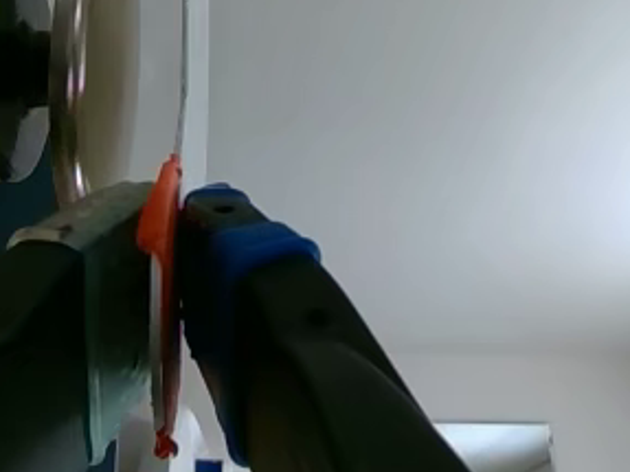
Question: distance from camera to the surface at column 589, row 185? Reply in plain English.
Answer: 1.90 m from the camera.

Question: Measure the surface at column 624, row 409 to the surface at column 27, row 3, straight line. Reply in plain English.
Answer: My estimate is 2.95 m.

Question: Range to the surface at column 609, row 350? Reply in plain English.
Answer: 2.83 m, roughly.

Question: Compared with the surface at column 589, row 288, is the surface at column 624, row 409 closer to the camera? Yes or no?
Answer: no

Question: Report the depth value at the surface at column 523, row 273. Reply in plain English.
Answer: The depth is 2.33 m.

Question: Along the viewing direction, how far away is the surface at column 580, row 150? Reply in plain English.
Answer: The depth is 1.78 m.

